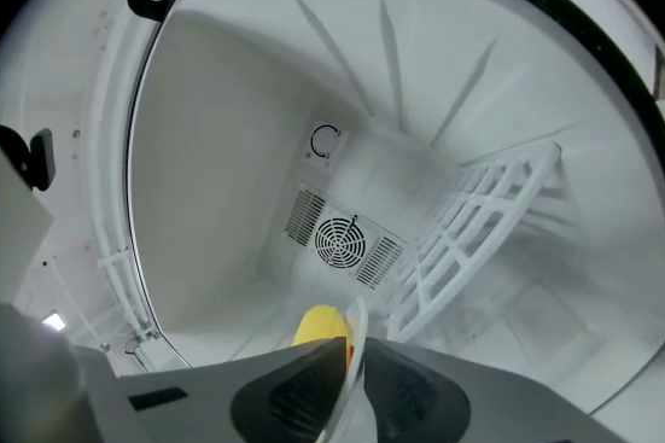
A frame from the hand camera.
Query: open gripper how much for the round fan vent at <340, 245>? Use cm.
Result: 8.0 centimetres
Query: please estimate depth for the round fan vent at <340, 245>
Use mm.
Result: 279 millimetres
